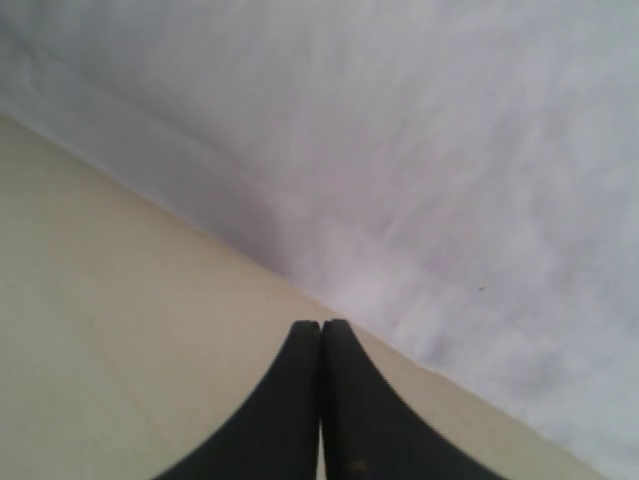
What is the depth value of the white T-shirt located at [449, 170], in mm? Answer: Around 139 millimetres.
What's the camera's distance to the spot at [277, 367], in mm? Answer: 93 millimetres.
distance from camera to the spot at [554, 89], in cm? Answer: It's about 12.8 centimetres away.
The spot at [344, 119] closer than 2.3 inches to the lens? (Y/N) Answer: N
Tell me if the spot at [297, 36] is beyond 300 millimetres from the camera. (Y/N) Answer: N
